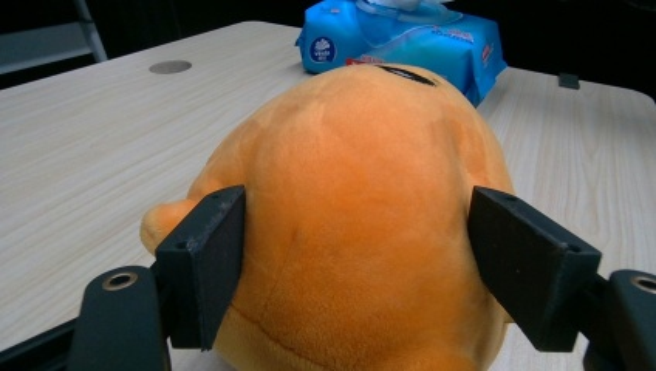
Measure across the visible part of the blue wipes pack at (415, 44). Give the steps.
Actual size ≈ 22.9 cm
Endpoints: (305, 22), (505, 63)
Size in pixels = √((505 − 305)² + (63 − 22)²) = 204 px
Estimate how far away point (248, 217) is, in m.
0.084
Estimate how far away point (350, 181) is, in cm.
7.6
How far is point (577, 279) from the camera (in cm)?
6.2
